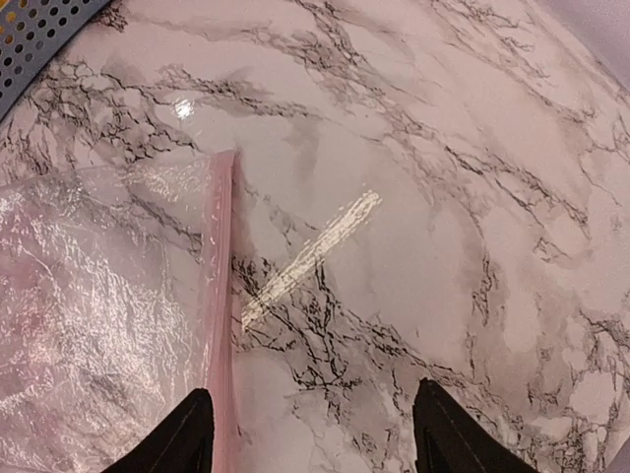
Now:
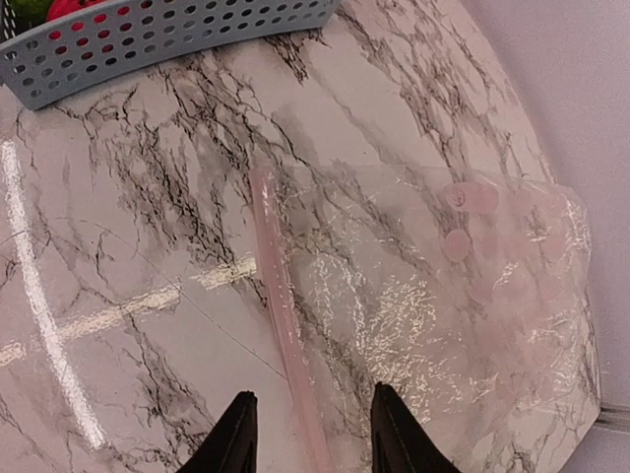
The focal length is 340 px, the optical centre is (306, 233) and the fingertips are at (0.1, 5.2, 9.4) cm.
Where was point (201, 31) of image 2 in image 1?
[33, 46]
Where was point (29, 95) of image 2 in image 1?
out of view
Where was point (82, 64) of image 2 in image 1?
out of view
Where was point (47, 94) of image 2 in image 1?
out of view
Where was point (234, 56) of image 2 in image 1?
[70, 50]
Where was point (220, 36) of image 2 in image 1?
[52, 42]
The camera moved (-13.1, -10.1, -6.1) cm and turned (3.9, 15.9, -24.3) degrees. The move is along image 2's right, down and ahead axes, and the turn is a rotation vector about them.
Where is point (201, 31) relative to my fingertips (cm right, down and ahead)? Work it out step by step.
Match in image 1: (33, 46)
Lens distortion: too large to triangulate
Estimated depth ~ 20.9 cm
Right of the camera ~ -7.7 cm
Down from the camera ~ -14.7 cm
From the fingertips = (right, down, depth) - fingertips = (-7.7, -14.7, 20.9) - (0.1, 5.2, 9.4) = (-7.8, -19.9, 11.5) cm
If I closed now, would that point be between the fingertips? no
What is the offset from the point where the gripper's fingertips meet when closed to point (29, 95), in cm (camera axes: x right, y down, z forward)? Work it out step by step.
Match in image 1: out of view, so can't triangulate
Estimated depth ~ 16.7 cm
Right of the camera ~ -19.3 cm
Down from the camera ~ -9.6 cm
From the fingertips = (right, down, depth) - fingertips = (-19.3, -9.6, 16.7) - (0.1, 5.2, 9.4) = (-19.4, -14.8, 7.3) cm
If I closed now, would that point be between the fingertips? no
